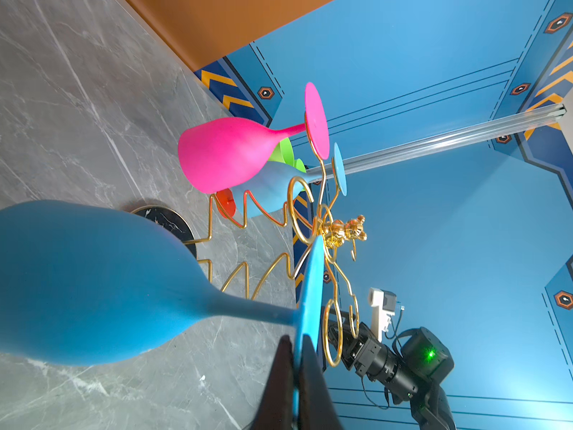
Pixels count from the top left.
1. Using depth, how far is point (302, 316) from point (527, 216)? Report lengths in mm. Number only.
977
2. What is the distance between point (160, 105) and point (347, 108), measured point to point? Report lengths in mm. Number only.
516
3. Tell me the distance from the viewpoint to point (350, 270). Report lengths in mm. Number only.
912
4. Compute the depth of point (527, 216) in camera coordinates. Report lengths in mm. Number only.
719
5. i need the depth for point (302, 316)
Report lengths in mm. Number only.
89
6. Find the depth of point (347, 108). Report lengths in mm. Number only.
729
